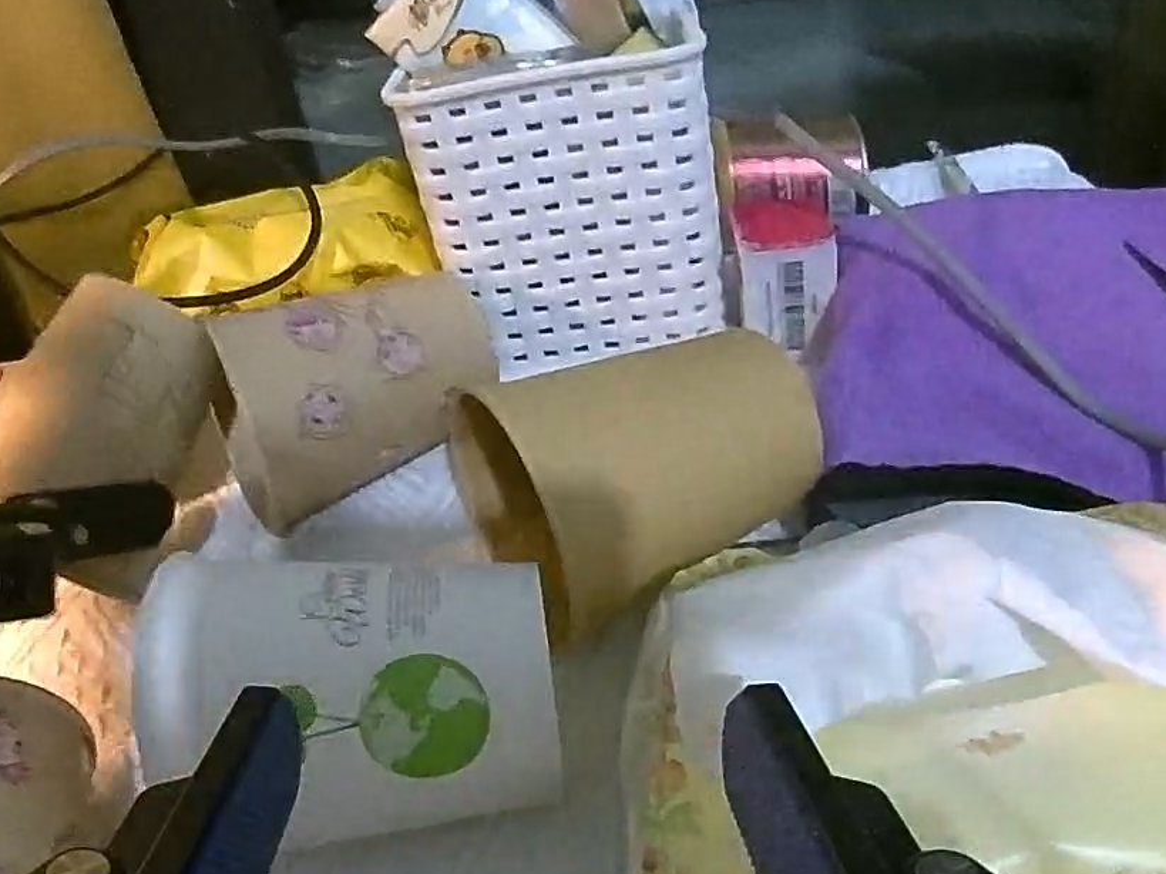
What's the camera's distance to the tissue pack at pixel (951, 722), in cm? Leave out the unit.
12.2

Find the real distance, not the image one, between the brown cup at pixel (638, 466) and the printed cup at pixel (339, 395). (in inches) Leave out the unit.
3.7

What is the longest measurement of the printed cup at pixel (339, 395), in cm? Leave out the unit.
8.1

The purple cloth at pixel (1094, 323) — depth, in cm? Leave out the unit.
21.9

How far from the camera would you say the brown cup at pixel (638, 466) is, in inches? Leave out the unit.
7.5

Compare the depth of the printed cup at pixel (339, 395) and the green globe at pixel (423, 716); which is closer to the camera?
green globe

